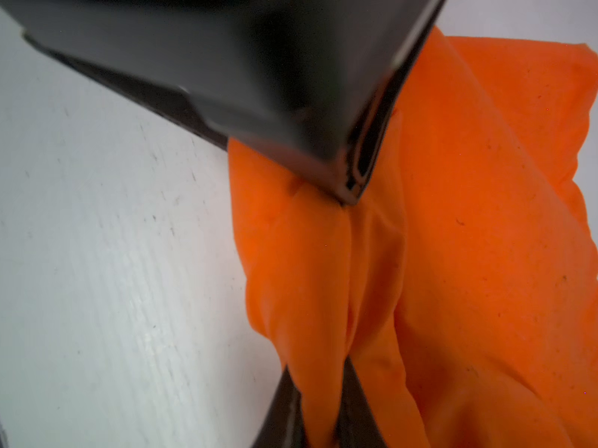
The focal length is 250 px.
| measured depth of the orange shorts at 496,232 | 0.15 metres |
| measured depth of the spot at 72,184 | 0.12 metres |
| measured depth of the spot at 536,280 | 0.15 metres |
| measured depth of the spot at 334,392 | 0.07 metres |
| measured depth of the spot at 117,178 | 0.12 metres |
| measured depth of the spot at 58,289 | 0.11 metres |
